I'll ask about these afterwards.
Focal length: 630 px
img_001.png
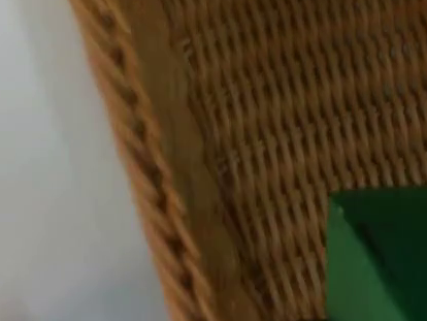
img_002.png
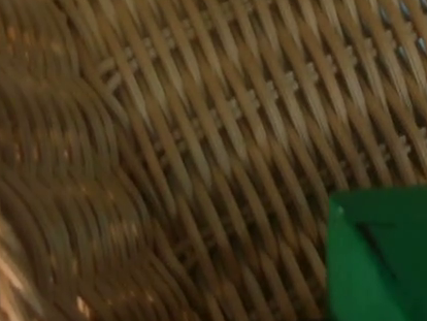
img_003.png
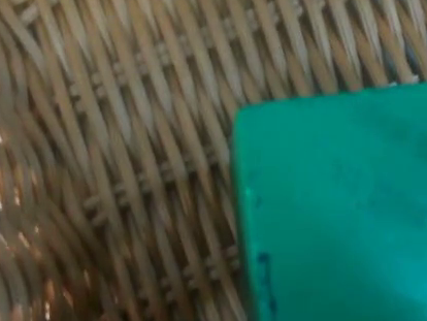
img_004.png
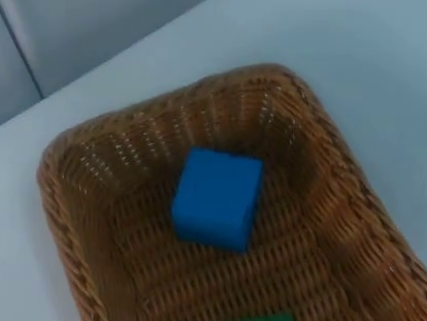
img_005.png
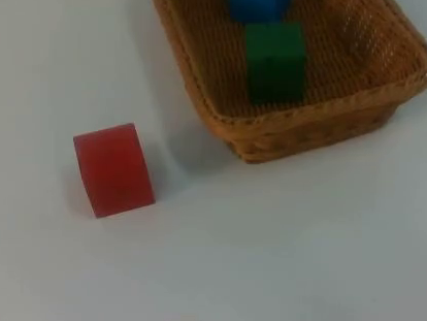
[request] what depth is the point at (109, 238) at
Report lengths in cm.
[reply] About 49.3 centimetres from the camera.
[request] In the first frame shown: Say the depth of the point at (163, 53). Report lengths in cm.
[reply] It's 23.9 centimetres away.
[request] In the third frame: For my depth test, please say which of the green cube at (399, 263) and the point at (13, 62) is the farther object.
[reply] The point at (13, 62) is more distant.
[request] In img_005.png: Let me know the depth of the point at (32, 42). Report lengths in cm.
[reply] Approximately 66.8 centimetres.
